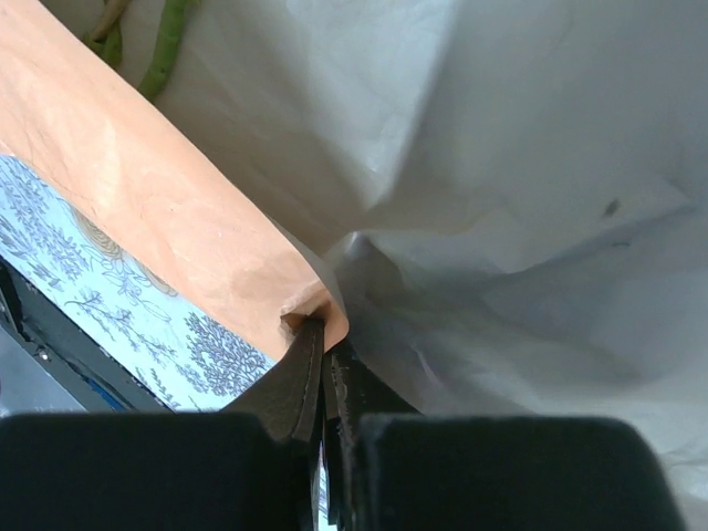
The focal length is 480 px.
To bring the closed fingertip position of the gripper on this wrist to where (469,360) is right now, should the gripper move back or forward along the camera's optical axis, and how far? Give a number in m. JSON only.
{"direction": "back", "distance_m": 0.022}

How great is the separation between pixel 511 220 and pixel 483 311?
26mm

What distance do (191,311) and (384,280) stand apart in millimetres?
104

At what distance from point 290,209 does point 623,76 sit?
84mm

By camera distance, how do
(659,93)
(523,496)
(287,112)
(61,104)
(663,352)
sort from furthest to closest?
1. (61,104)
2. (287,112)
3. (663,352)
4. (659,93)
5. (523,496)

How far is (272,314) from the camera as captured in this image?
153mm

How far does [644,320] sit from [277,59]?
0.318ft

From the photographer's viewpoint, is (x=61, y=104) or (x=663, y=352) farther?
(x=61, y=104)

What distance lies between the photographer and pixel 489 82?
9.0cm

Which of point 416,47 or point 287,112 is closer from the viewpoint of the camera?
point 416,47

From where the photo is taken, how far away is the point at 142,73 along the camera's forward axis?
137 millimetres

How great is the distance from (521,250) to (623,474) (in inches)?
2.99

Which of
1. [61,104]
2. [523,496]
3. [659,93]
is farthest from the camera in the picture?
[61,104]

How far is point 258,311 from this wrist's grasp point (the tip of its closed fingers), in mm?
24

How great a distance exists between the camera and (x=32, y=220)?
0.818ft

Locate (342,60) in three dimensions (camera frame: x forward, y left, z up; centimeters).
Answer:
(10.3, 0.3, 4.4)

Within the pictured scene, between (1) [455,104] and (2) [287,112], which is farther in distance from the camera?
(2) [287,112]

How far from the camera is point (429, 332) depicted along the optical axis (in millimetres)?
129

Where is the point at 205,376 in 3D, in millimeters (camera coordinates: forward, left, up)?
(222, 71, -53)

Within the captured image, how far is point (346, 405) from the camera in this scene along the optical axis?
8.1 centimetres

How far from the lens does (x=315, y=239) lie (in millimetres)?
134

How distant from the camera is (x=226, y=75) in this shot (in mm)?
122

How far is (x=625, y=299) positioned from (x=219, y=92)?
0.108m

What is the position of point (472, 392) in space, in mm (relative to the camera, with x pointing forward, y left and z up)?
(132, -32, -35)

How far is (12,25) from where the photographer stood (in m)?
0.146

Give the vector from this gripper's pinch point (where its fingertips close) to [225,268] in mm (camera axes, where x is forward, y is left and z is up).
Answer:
(4, 33, 19)

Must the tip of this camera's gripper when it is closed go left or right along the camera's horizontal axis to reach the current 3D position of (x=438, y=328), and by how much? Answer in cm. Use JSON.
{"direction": "right", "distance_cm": 3.1}
